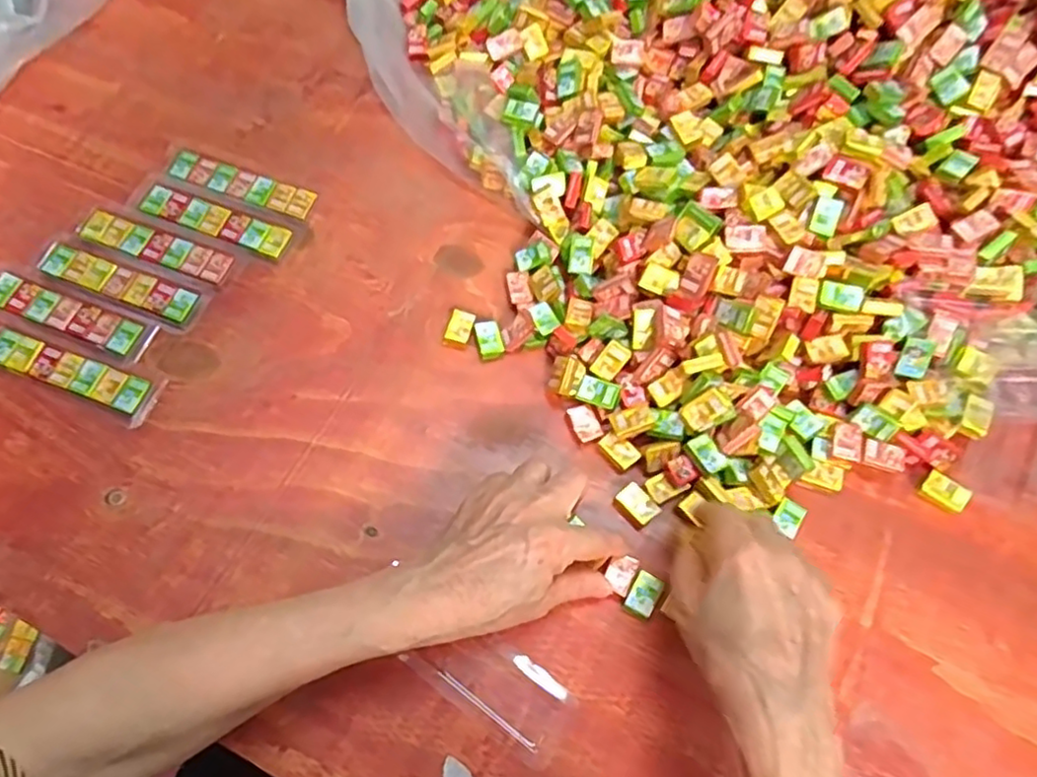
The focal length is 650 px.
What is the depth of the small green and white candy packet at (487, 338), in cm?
45.2
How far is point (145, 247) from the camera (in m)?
0.474
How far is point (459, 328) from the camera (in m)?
0.451
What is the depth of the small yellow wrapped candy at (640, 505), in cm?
41.1
